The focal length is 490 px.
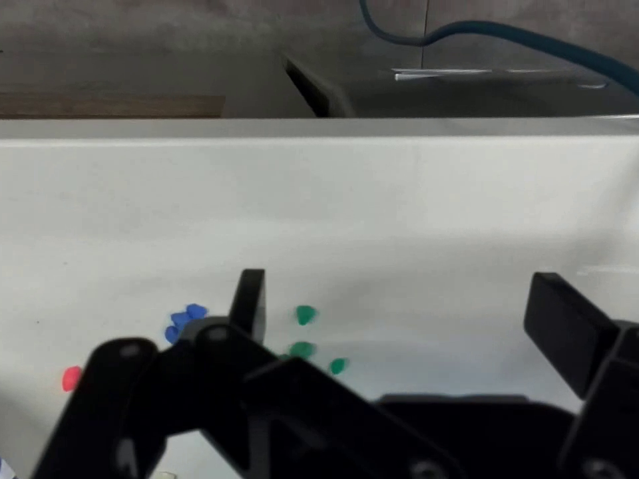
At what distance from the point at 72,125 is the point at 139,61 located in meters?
0.83

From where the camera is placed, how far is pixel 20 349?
0.691ft

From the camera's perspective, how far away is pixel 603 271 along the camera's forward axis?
0.768ft

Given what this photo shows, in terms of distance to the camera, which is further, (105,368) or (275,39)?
(275,39)

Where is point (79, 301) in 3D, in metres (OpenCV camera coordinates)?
(-0.103, 0.026, 0.205)

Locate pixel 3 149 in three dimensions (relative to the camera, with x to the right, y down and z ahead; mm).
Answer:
(-117, -33, 177)

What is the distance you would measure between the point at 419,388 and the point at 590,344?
13.1 centimetres

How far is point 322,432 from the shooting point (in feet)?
0.26

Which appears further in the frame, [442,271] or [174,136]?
[442,271]

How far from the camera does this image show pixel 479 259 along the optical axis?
0.22 m

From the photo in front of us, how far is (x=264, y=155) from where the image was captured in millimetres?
191

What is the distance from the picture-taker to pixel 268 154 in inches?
7.53

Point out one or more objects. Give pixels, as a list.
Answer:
- blue cereal (186, 320)

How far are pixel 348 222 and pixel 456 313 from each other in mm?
72

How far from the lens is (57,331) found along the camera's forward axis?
210mm

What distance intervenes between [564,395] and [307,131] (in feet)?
0.64

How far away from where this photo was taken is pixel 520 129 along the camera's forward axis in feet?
0.69

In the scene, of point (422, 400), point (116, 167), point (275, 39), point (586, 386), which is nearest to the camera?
point (422, 400)
